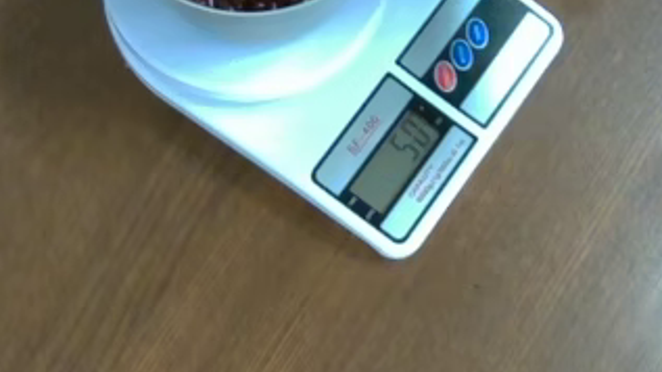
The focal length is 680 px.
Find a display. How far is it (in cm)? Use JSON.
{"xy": [408, 147], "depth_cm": 33.1}
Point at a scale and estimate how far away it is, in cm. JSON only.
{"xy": [366, 105], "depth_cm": 33.1}
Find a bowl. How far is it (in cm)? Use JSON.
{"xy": [274, 24], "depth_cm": 28.8}
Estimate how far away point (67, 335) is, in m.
0.333
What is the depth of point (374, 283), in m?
0.337
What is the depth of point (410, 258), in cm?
33.9
